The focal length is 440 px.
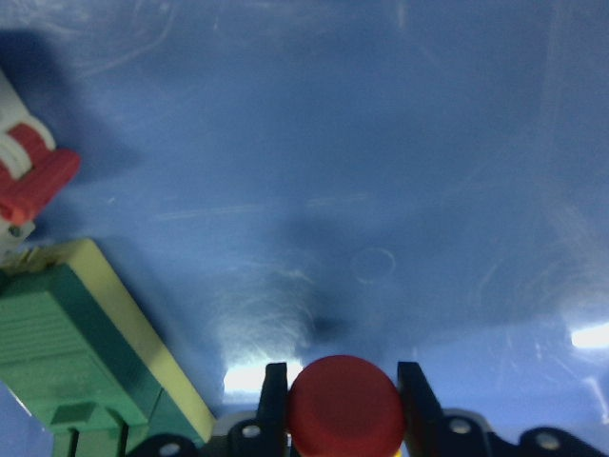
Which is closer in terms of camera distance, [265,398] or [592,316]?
[265,398]

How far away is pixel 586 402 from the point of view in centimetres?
20.2

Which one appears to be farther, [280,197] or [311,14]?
[280,197]

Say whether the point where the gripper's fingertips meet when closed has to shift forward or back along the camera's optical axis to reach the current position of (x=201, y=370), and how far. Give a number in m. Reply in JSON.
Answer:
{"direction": "forward", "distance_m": 0.037}

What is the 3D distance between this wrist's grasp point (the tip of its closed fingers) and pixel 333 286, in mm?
37

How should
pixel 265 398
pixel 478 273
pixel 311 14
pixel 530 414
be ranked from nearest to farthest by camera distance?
1. pixel 311 14
2. pixel 265 398
3. pixel 478 273
4. pixel 530 414

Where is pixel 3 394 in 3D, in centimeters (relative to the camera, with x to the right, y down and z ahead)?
(-14.4, 7.8, 20.7)

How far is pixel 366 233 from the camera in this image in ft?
0.494

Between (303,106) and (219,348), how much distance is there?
4.42 inches

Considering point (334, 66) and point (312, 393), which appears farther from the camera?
point (312, 393)

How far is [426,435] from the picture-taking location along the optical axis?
0.116 m

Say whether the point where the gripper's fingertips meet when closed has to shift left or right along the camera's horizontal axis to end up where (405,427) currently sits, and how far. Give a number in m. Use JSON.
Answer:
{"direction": "right", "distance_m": 0.018}

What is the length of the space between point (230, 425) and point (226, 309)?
62 millimetres

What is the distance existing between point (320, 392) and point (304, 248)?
4.8 cm

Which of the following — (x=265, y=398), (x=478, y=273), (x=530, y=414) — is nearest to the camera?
(x=265, y=398)

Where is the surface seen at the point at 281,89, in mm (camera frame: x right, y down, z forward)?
(-7, -39, 122)

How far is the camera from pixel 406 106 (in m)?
0.124

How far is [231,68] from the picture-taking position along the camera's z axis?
120 millimetres

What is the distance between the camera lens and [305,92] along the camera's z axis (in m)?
0.123

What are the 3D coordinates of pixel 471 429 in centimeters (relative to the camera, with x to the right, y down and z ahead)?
(4.1, 5.0, 11.0)

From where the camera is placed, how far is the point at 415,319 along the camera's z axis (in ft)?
0.570

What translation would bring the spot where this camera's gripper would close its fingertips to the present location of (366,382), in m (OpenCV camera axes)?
(0.007, -0.008, -0.018)

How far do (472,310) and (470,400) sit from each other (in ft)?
0.196

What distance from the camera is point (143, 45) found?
0.117 metres

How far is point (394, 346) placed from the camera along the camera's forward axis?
183 millimetres

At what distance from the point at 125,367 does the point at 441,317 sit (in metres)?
0.120

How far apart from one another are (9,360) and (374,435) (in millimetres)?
125
